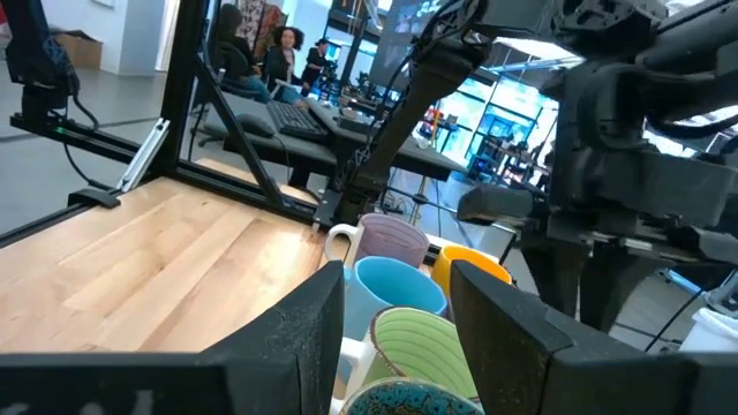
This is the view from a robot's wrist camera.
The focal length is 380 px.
1. how far is the blue mug near [385, 283] in front of gripper along the direction its pointing
(in centimetres) Use a full sentence.
Along where the gripper points, the separation between its tips and the blue mug near [385, 283] is 22.1 cm.
2. Seen from my wrist camera, is the blue mug near [385, 283] above or below my line, and how far? (in centimetres) Use a full sentence.
The vertical component of the blue mug near [385, 283]'s offset from the gripper axis, in the wrist image, is 14.0 cm down.
